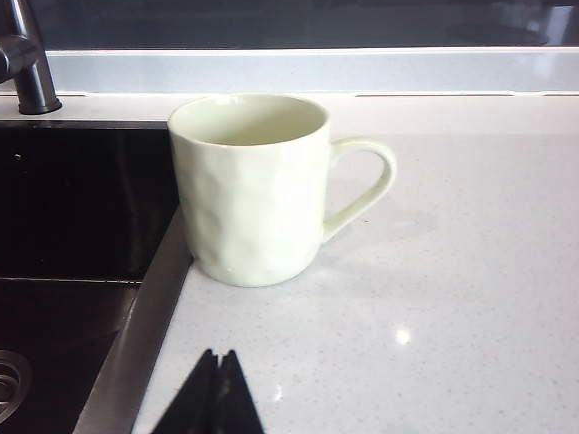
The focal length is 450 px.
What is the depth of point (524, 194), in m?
0.354
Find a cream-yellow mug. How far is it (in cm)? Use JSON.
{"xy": [252, 189], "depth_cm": 23.1}
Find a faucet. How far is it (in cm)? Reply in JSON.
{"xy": [23, 49], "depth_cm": 50.2}
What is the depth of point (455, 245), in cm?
29.8
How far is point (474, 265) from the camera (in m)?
0.280
